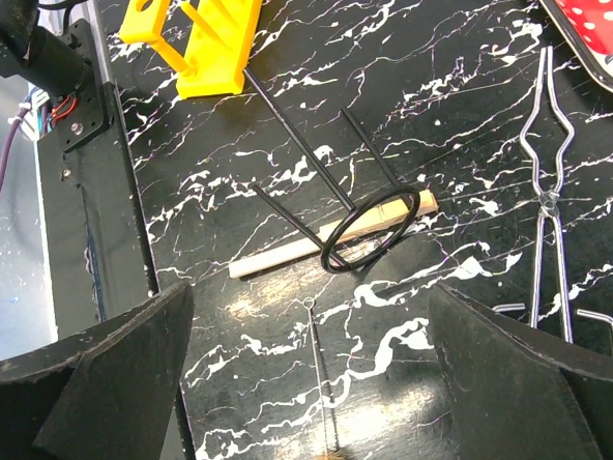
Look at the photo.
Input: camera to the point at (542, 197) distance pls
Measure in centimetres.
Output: ~27.9 centimetres
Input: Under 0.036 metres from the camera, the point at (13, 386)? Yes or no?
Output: no
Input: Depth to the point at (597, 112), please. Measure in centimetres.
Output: ~28.3 centimetres
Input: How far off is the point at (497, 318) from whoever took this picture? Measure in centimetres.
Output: ~10.4 centimetres
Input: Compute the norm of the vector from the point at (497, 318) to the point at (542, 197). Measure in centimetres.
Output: ~21.5 centimetres
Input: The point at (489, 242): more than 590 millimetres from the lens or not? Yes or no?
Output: no
